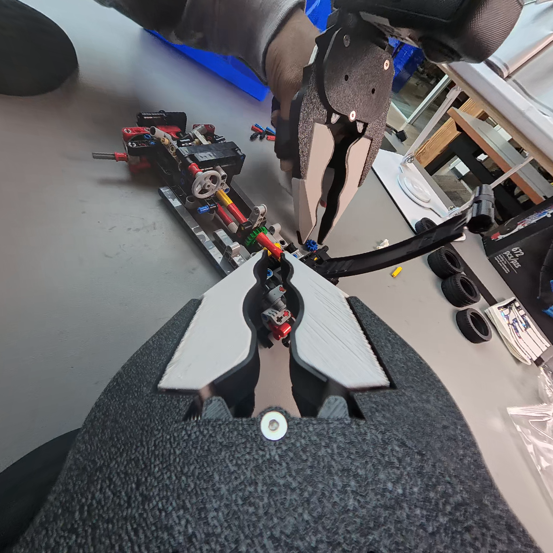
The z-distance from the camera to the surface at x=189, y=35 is 21 centimetres.
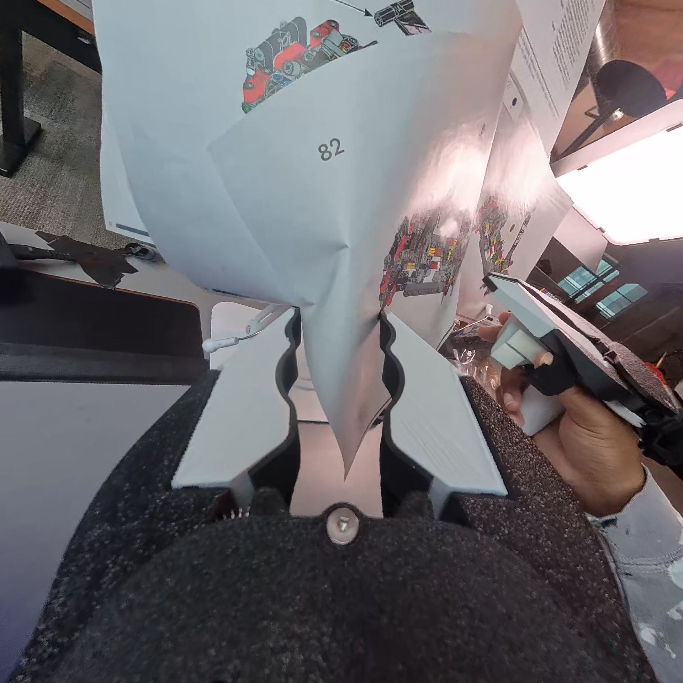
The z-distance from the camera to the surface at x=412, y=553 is 5 centimetres.
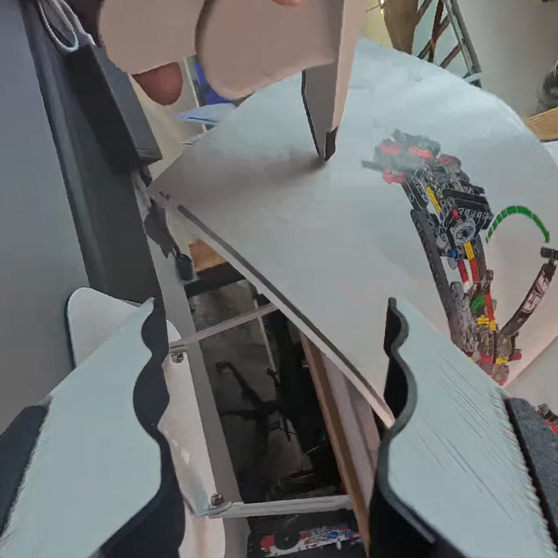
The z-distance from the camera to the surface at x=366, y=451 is 23 centimetres.
